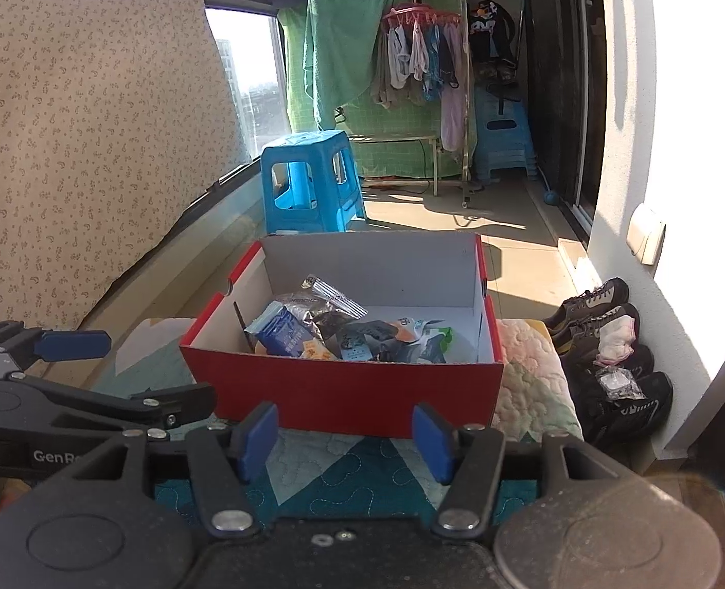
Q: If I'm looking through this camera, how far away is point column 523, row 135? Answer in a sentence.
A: Seen from the camera, point column 523, row 135 lies at a depth of 1.834 metres.
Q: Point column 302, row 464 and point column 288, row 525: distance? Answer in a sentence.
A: The 3D distance between point column 302, row 464 and point column 288, row 525 comes to 0.303 metres.
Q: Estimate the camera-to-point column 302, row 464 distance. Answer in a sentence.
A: The estimated depth of point column 302, row 464 from the camera is 0.327 metres.
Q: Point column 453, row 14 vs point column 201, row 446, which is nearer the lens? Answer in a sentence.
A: Comparing how far point column 453, row 14 and point column 201, row 446 are from the camera, the nearer is point column 201, row 446.
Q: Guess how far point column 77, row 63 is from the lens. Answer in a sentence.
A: Point column 77, row 63 has a depth from the camera of 0.606 metres.
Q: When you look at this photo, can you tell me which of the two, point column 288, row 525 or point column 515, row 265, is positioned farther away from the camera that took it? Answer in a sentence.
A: In this photo, of point column 288, row 525 and point column 515, row 265, the more distant one is point column 515, row 265.
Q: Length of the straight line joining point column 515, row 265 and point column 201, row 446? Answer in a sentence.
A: A straight line from point column 515, row 265 to point column 201, row 446 would be 1.374 metres long.
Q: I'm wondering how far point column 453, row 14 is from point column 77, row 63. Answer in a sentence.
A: Point column 77, row 63 and point column 453, row 14 are 1.519 metres apart.
